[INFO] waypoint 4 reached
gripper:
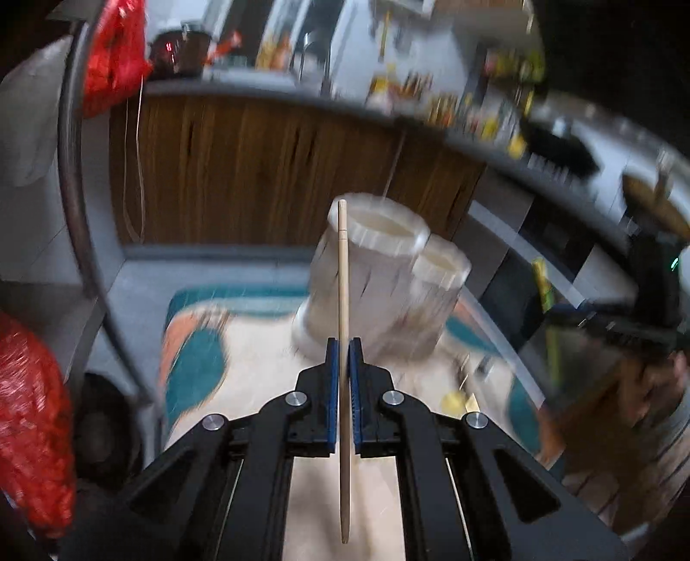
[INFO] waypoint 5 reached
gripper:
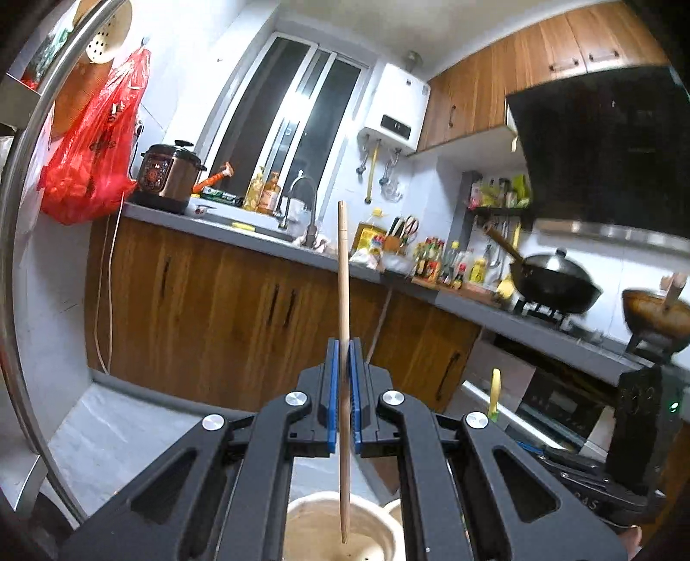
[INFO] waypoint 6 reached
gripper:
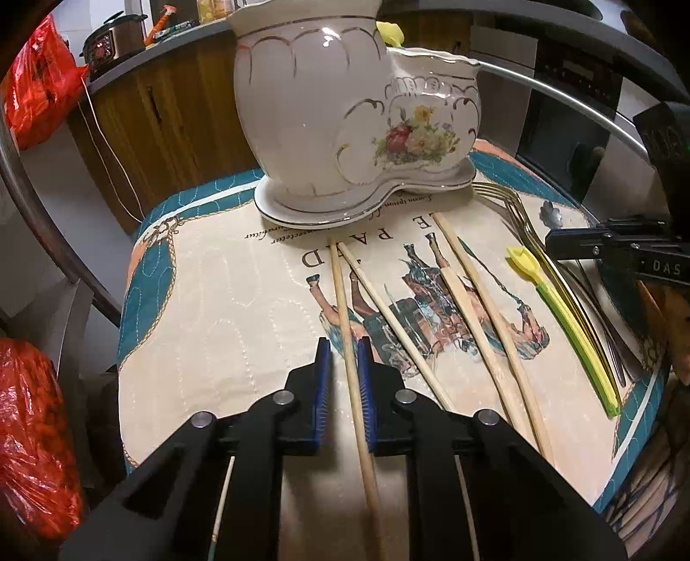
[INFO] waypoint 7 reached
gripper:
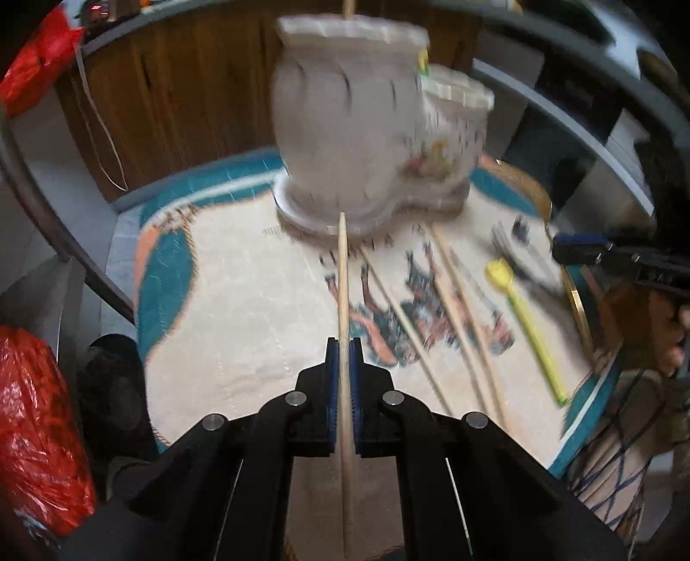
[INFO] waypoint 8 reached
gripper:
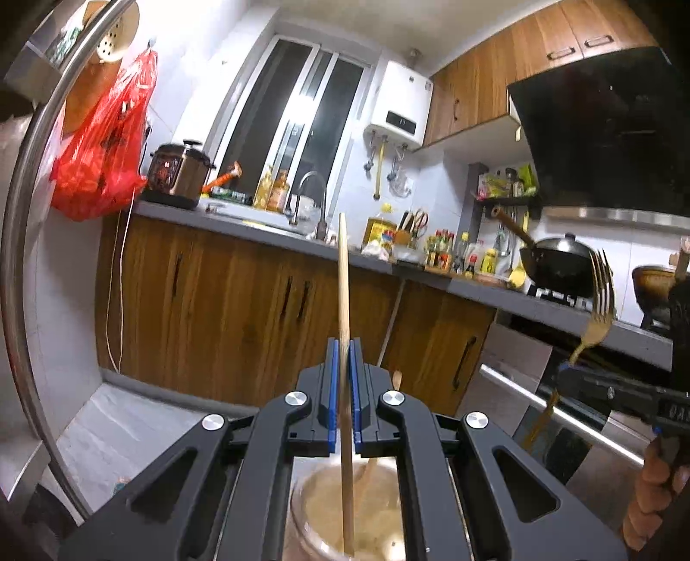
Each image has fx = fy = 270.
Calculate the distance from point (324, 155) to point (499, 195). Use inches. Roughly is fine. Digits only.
43
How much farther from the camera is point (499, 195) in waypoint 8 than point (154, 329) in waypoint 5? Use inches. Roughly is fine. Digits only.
14
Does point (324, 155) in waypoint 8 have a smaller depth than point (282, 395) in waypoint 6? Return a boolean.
False
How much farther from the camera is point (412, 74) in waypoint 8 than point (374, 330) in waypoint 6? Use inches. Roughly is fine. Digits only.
46
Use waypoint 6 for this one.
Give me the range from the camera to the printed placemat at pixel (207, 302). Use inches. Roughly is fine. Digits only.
6
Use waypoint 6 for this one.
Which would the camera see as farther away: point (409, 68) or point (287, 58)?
point (409, 68)
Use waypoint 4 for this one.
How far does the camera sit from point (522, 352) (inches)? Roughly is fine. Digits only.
21
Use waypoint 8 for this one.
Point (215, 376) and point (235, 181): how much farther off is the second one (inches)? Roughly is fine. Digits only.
20
